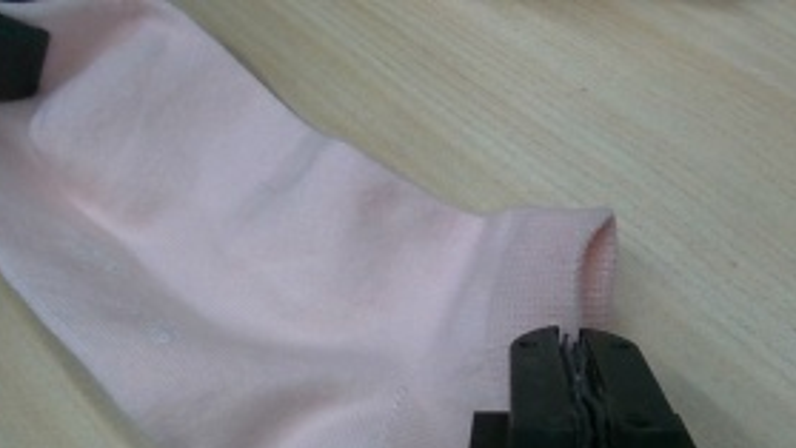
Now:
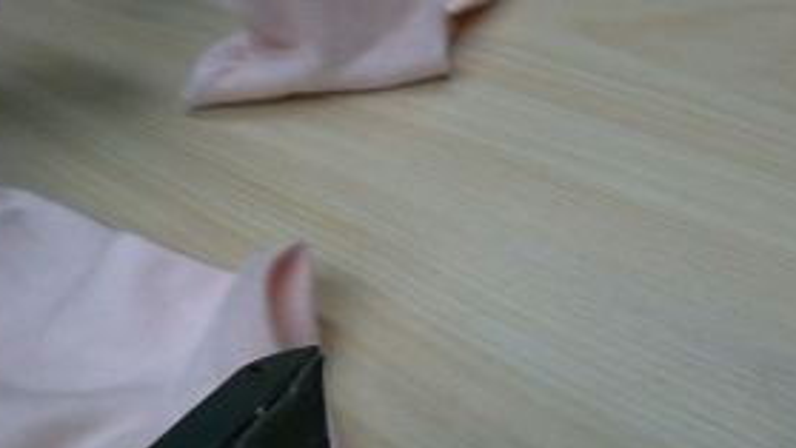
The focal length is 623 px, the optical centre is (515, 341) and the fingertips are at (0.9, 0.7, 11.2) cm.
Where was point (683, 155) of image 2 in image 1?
out of view
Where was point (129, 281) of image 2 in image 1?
[343, 208]
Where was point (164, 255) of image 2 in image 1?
[386, 179]
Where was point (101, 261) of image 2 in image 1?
[303, 171]
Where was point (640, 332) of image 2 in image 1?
out of view
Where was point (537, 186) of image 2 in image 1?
out of view
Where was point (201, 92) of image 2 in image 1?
out of view
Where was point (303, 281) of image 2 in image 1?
[606, 264]
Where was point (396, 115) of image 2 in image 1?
[672, 29]
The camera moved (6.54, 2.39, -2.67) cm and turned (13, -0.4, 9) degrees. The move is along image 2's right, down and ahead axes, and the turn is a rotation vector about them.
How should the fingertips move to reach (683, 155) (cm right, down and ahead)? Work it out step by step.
Same point in image 1: out of view, so can't triangulate
Depth by eye ≈ 15.7 cm
Right of the camera = (x − centre x) × depth / focal length = (683 − 515) × 15.7 / 623 = 4.2 cm
Down from the camera = (y − centre y) × depth / focal length = (155 − 341) × 15.7 / 623 = -4.7 cm
From the fingertips = (right, down, depth) − fingertips = (4.2, -4.7, 15.7) − (0.9, 0.7, 11.2) = (3.3, -5.4, 4.5) cm
Is that point where the fingertips would close? no
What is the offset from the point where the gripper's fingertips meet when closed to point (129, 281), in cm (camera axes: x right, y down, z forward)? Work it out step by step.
Same point in image 1: (343, 208)
Lens distortion: small
Corrected for the turn = (343, 208) rotated by (-13, 0.4, -9) degrees = (343, 378)
Shift in x = 343 − 129 = 214 px
Pixels from centre = 343 − 515 = -172 px
Depth = (focal length × move right − pixels from centre × move ahead) / shift = (623 × 6.54 − (-172) × (-2.67)) / 214 = (4074.42 − 459.24) / 214 = 3615.18 / 214 = 16.9 cm
Right of the camera = (x − centre x) × depth / focal length = (129 − 515) × 16.9 / 623 = -10.5 cm
Down from the camera = (y − centre y) × depth / focal length = (281 − 341) × 16.9 / 623 = -1.6 cm
From the fingertips = (right, down, depth) − fingertips = (-10.5, -1.6, 16.9) − (0.9, 0.7, 11.2) = (-11.4, -2.3, 5.7) cm
Is that point where the fingertips would close? no
